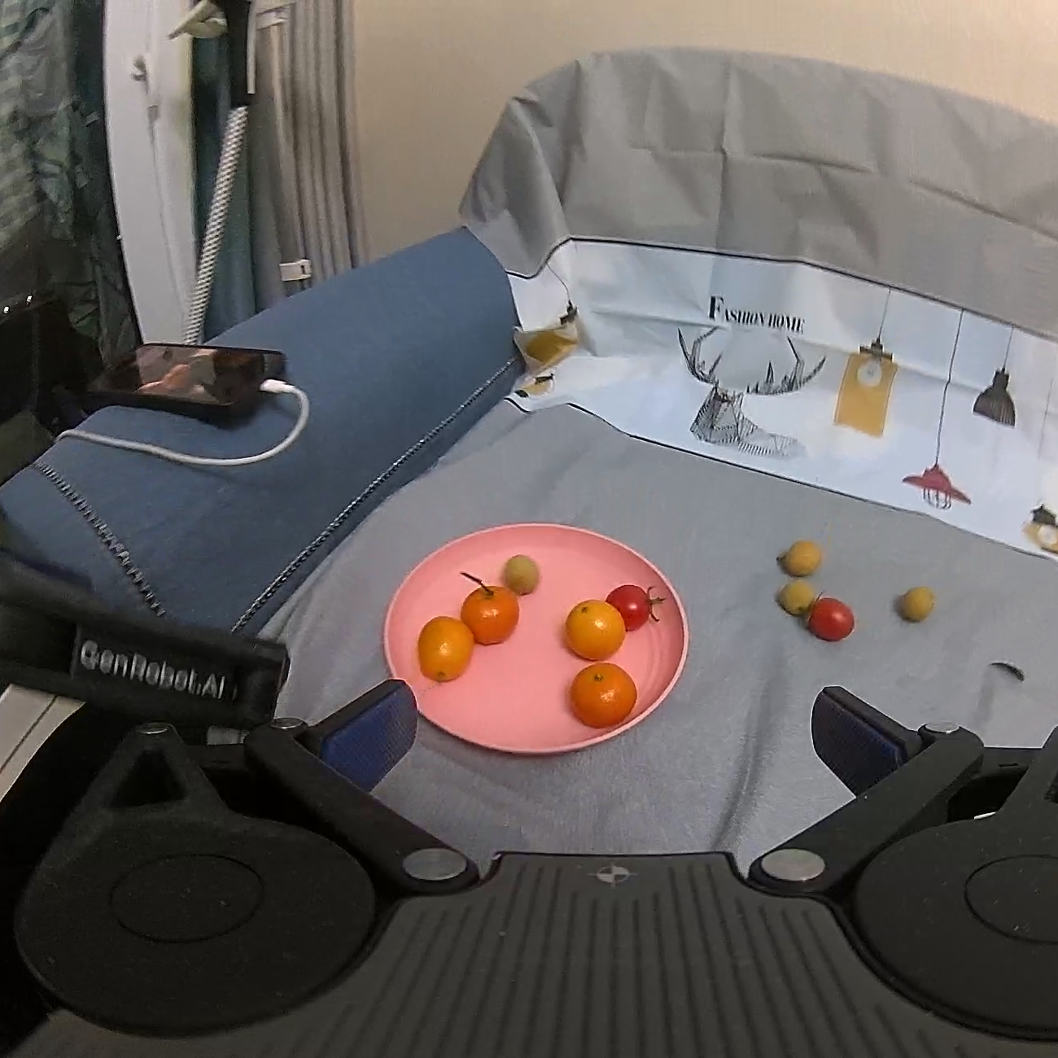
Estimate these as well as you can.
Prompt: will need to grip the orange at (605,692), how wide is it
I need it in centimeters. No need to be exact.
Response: Roughly 4 centimeters.

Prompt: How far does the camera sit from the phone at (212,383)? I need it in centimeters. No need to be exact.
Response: Roughly 33 centimeters.

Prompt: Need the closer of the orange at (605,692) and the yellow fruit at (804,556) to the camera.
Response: The orange.

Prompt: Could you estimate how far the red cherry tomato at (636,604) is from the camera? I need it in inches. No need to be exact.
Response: Roughly 16 inches.

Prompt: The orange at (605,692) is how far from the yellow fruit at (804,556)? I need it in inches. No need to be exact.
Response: Roughly 9 inches.

